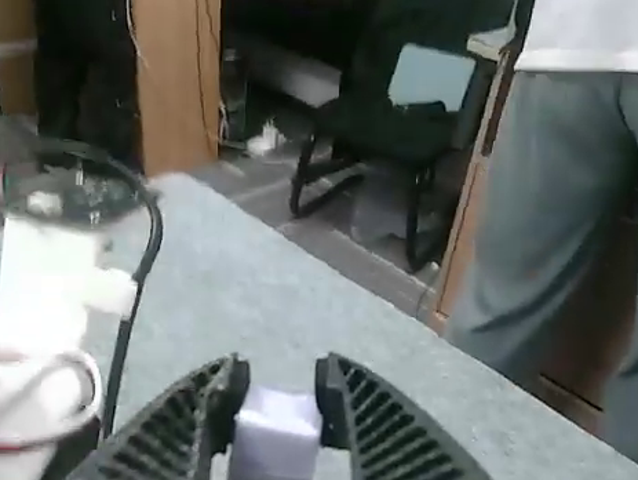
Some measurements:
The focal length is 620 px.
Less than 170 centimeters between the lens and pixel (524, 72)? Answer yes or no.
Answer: yes
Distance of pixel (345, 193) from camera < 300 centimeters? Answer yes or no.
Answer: yes
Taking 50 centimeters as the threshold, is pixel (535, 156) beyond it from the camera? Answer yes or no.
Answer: yes
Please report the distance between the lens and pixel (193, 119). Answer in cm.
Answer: Pixel (193, 119) lies at roughly 199 centimeters from the camera.
